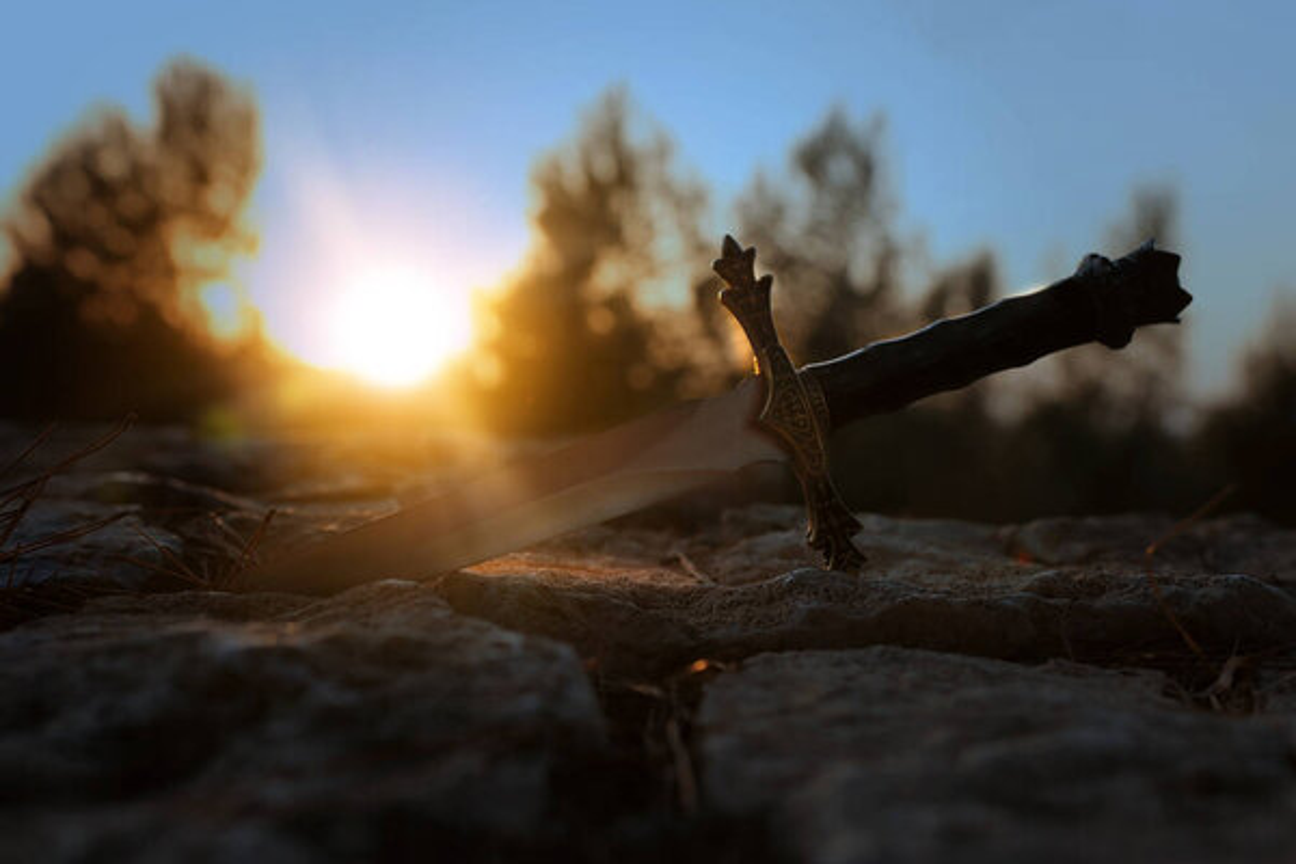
Query: From the sword seen at (744, 424), how far is the sword grip seen at (1005, 335), in centimeters? Round it. Format: JSON
Result: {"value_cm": 10}
Query: Pick the nearer of the sword and point (156, 696). Format: JSON
Result: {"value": "point (156, 696)"}
Query: how far away is the sword crossguard from the camera in this shot
Report lengths in centimeters. Round it. Format: JSON
Result: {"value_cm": 33}
Query: What's the camera's distance to the sword grip, in centimeters? Round it. Format: JSON
Result: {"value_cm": 34}
Query: Work out how far point (11, 716) is from the camera's viewpoint. Report lengths in centimeters. Round it. Format: JSON
Result: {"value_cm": 19}
Query: Okay, point (156, 681) versus point (528, 495): which one's closer to the camera? Format: JSON
Result: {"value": "point (156, 681)"}
